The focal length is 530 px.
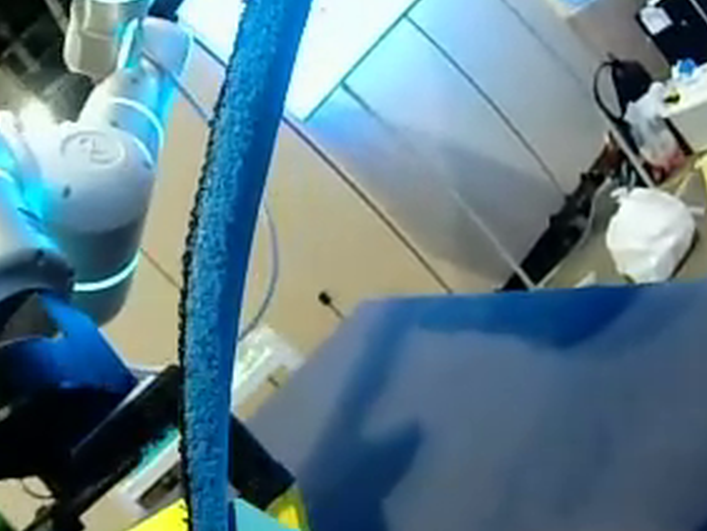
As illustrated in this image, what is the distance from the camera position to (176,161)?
2061mm

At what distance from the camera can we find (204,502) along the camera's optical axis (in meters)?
0.074

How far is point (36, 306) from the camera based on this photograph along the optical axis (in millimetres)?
219

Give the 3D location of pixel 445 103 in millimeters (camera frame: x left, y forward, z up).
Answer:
(-433, 2280, 712)

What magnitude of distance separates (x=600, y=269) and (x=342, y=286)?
3.464ft

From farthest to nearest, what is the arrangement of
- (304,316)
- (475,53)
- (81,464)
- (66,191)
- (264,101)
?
(475,53) → (304,316) → (66,191) → (81,464) → (264,101)

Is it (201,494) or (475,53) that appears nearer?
(201,494)

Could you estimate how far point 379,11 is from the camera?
5.660 ft

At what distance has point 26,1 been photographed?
4249 millimetres

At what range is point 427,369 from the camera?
0.550 metres

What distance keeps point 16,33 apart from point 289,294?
483.4 centimetres

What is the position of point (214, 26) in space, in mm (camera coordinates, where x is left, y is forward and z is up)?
(475, 1804, 909)

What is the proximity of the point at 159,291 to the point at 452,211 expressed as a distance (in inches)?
50.84

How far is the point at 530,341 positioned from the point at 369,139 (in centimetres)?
181.4

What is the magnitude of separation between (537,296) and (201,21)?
1.766m

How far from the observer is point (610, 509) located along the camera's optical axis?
0.228 meters

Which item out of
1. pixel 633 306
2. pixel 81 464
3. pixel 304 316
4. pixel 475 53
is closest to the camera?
pixel 81 464

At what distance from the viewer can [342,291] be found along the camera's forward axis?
2.149m

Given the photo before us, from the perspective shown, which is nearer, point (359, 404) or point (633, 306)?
point (633, 306)

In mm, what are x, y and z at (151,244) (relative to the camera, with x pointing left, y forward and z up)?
(829, 2081, 94)

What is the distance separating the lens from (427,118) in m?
2.258

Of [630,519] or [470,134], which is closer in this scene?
[630,519]

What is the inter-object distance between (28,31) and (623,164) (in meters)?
5.676
